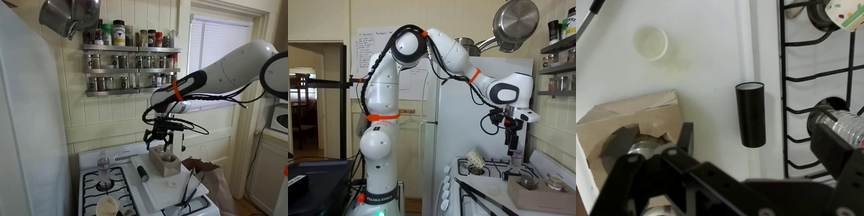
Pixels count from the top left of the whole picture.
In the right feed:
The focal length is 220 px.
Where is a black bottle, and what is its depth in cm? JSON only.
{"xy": [751, 115], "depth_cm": 31.1}
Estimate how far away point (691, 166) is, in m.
0.097
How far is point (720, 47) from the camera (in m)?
0.309
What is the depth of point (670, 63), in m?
0.301
